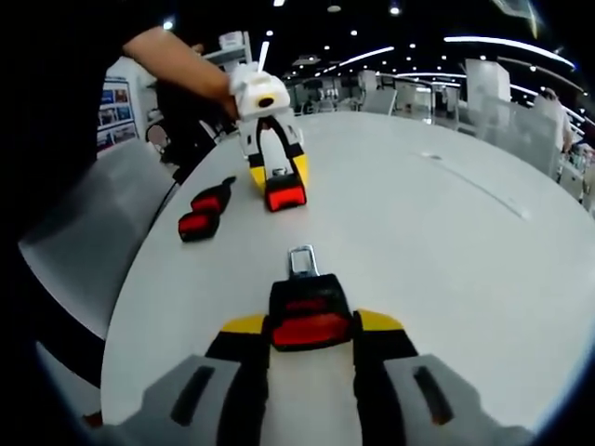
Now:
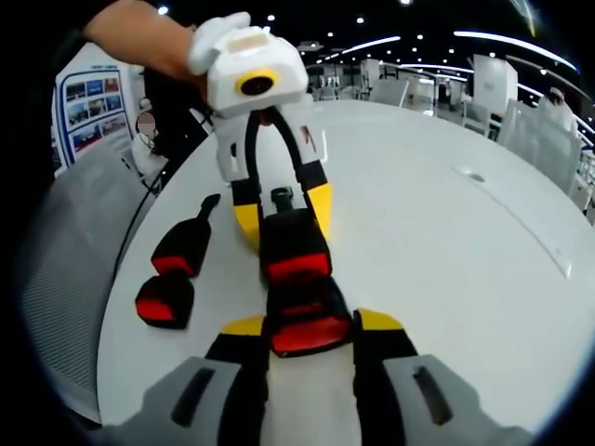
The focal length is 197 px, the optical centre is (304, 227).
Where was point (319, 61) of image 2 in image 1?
[317, 74]
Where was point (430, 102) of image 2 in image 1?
[428, 111]
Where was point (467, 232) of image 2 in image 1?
[412, 187]
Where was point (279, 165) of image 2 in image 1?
[278, 160]
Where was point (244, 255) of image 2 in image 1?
[253, 203]
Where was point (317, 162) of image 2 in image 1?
[297, 143]
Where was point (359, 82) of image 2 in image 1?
[357, 93]
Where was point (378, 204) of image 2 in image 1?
[346, 175]
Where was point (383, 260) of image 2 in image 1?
[342, 199]
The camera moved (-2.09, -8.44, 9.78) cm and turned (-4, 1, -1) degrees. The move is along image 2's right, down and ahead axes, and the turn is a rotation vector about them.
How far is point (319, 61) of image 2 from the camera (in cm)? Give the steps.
Same point in image 1: (317, 74)
Lens distortion: too large to triangulate
Depth by eye ≈ 447.5 cm
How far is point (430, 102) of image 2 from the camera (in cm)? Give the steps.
Same point in image 1: (428, 111)
Lens distortion: too large to triangulate
Depth by eye ≈ 412.7 cm
